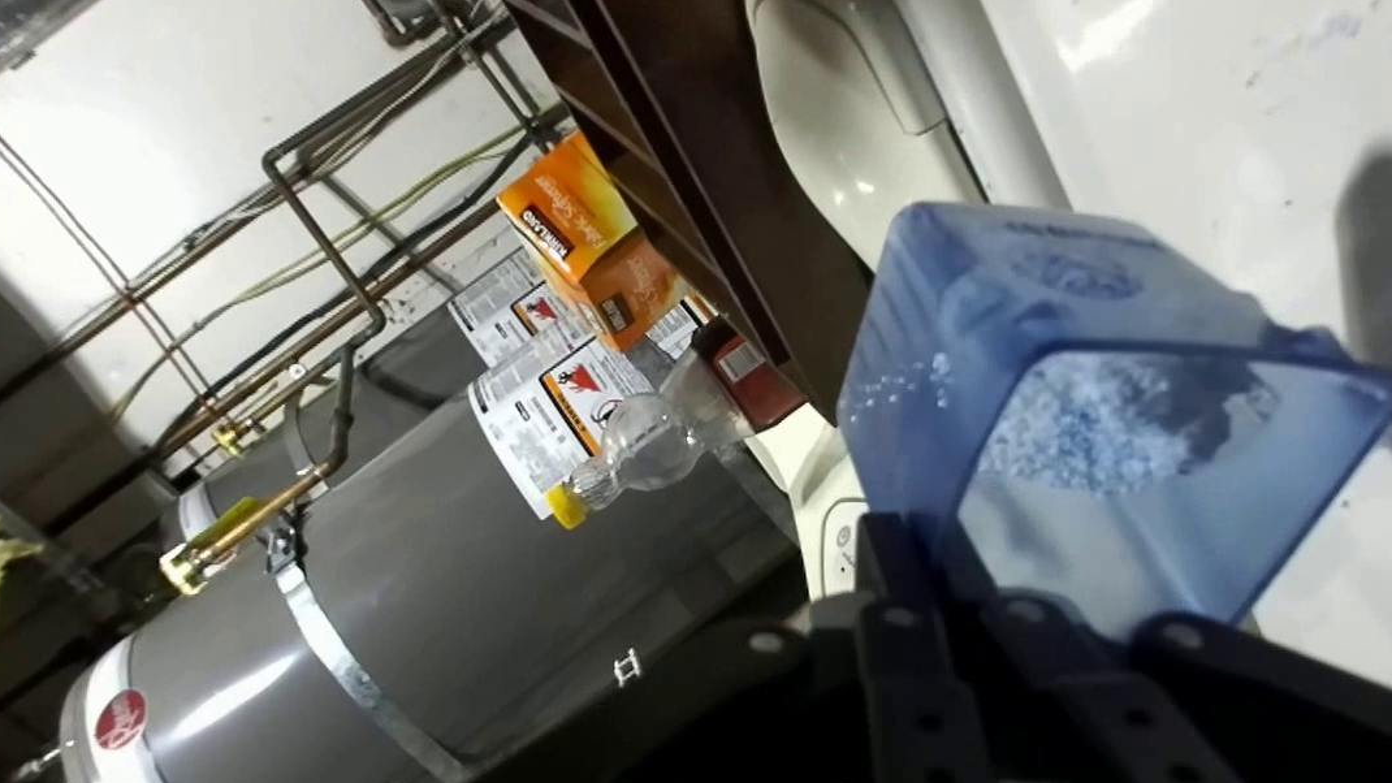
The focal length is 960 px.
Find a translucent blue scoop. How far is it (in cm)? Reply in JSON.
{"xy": [1049, 284], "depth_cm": 14.4}
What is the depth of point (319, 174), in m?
2.021
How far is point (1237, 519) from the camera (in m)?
0.157
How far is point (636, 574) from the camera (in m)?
1.233
